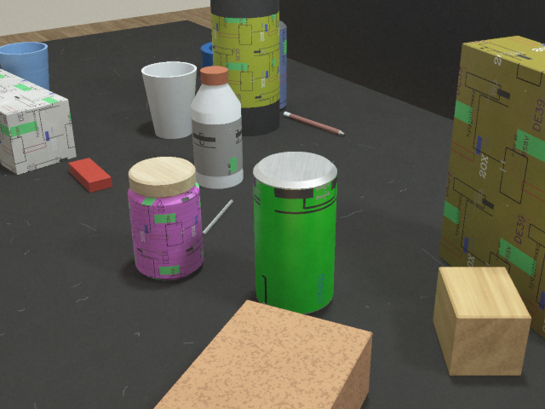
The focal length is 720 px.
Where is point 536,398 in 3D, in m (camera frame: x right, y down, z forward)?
(0.184, 0.135, 0.499)

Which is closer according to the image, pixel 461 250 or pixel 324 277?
pixel 324 277

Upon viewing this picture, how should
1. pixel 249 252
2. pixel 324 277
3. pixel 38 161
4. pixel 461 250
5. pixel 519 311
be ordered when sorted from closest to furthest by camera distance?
pixel 519 311 → pixel 324 277 → pixel 461 250 → pixel 249 252 → pixel 38 161

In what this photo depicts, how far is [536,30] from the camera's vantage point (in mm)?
947

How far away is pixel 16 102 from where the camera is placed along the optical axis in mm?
847

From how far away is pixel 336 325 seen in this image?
488 mm

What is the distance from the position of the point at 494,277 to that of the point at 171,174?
274 mm

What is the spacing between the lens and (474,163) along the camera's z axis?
595 mm

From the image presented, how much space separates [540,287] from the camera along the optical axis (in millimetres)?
551

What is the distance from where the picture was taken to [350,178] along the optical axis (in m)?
0.828

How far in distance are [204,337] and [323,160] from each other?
168mm

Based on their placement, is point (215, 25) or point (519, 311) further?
point (215, 25)

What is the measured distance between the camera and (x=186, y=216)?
61.1 cm

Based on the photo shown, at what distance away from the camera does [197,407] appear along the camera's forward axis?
41.9 centimetres

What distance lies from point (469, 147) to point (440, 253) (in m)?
0.116

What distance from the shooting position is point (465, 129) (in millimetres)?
597

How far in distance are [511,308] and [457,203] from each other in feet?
0.469

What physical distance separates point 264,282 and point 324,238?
0.210 ft

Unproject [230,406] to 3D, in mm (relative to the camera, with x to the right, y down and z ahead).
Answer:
(-25, 118, 419)

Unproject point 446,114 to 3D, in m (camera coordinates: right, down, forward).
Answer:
(0.273, -0.141, 1.121)

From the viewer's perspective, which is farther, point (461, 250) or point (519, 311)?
point (461, 250)

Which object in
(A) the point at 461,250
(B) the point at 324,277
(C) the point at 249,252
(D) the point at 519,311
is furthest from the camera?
(C) the point at 249,252

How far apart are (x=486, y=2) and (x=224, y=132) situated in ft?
1.524
